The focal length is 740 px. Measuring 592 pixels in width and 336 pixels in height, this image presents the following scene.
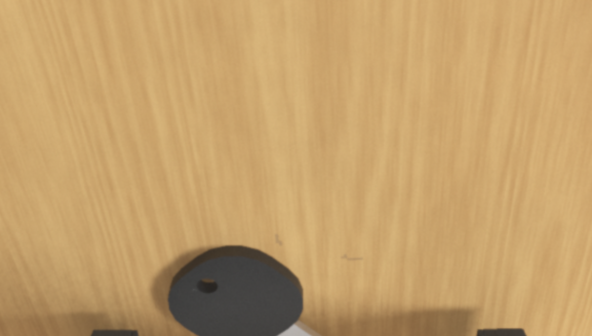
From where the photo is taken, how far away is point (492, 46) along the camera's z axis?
112 mm

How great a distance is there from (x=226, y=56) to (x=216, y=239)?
38 millimetres

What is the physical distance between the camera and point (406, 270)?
0.459 feet

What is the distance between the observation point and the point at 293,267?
139mm

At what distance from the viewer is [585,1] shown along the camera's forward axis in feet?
0.35

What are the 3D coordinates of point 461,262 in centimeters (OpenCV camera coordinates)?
(3.1, 1.8, 13.9)

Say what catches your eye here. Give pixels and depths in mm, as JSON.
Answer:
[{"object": "key", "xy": [259, 312], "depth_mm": 142}]

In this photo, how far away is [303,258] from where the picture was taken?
0.452 ft

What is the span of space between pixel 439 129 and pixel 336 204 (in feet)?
0.07

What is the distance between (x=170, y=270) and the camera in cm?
13.9

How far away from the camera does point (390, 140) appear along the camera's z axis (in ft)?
0.40

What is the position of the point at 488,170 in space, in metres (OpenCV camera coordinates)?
(0.032, 0.000, 0.126)

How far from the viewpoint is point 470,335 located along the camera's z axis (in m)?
0.15

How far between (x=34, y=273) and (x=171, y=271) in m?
0.03
